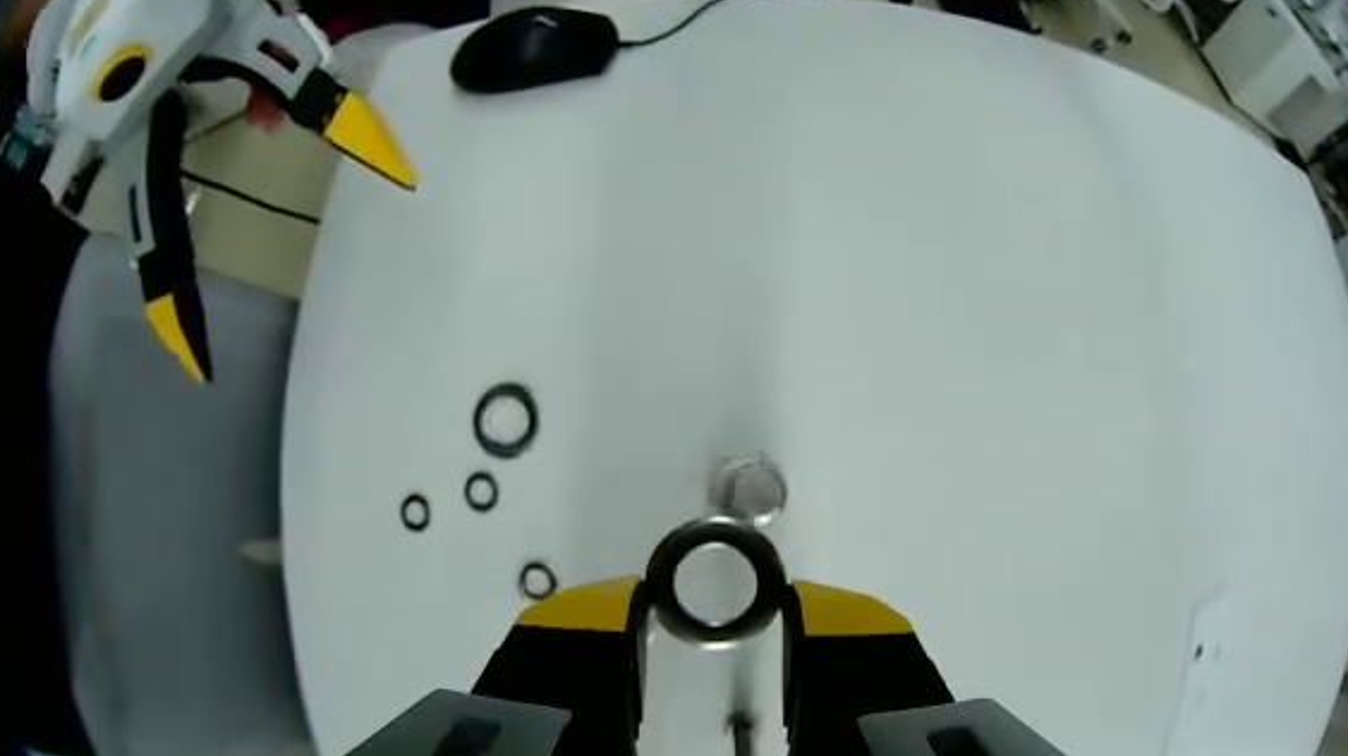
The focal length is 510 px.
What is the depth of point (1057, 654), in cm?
18.6
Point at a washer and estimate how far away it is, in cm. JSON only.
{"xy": [504, 391], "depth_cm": 22.7}
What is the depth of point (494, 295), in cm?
23.9
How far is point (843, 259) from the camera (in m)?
0.238
